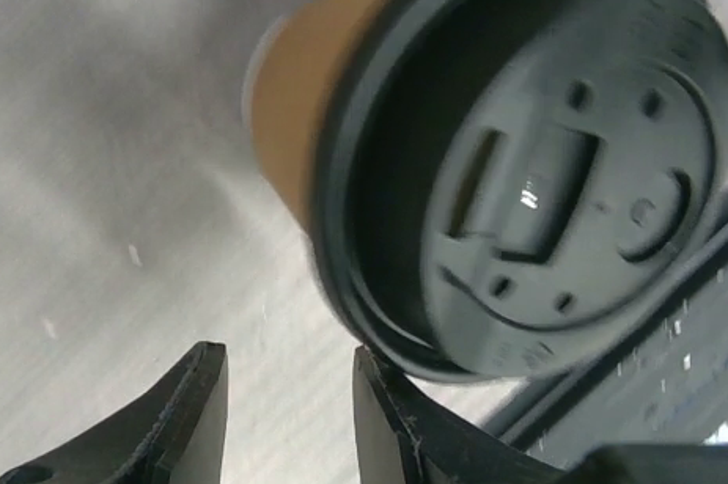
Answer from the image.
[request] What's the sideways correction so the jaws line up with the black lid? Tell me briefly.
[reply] Roughly 0.038 meters to the right for the black lid.
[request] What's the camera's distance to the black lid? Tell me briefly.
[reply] Depth: 0.096 meters.
